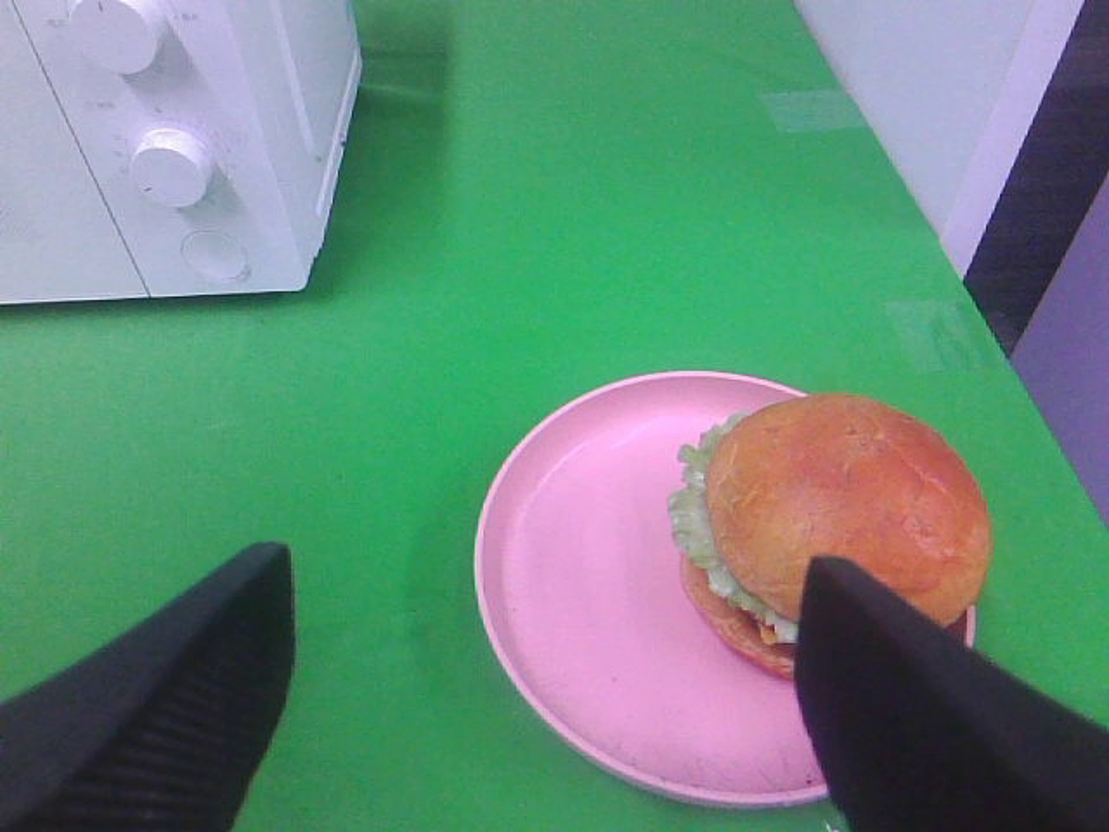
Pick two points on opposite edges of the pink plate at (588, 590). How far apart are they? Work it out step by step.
Actual size ≈ 19.5 cm
Opposite edges: (631, 377), (657, 793)
Size in pixels = √((657 − 631)² + (793 − 377)²) = 417 px
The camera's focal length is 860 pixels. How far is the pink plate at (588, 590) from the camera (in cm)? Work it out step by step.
Distance from the camera = focal length × actual size ÷ size in pixels = 860 × 19.5 ÷ 417 = 40.2 cm
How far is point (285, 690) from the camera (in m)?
0.117
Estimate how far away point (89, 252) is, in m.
0.486
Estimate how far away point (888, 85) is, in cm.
62.8
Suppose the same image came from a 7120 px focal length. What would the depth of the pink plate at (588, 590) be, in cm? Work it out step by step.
Distance from the camera = focal length × actual size ÷ size in pixels = 7120 × 19.5 ÷ 417 = 332.9 cm
